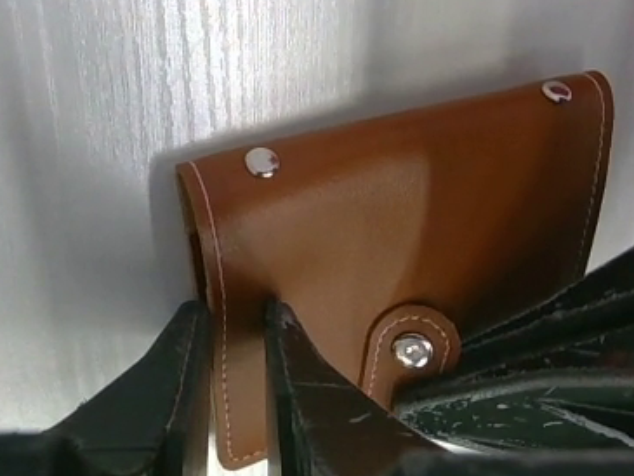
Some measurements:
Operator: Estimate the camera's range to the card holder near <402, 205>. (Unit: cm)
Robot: 14.9
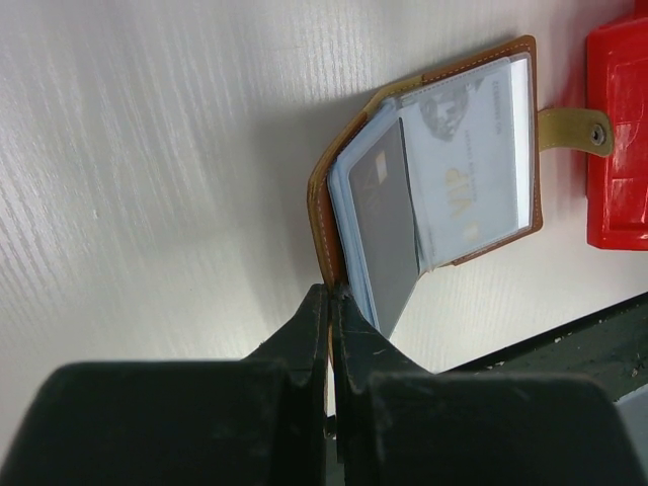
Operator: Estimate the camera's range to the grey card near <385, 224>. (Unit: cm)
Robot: 15.6
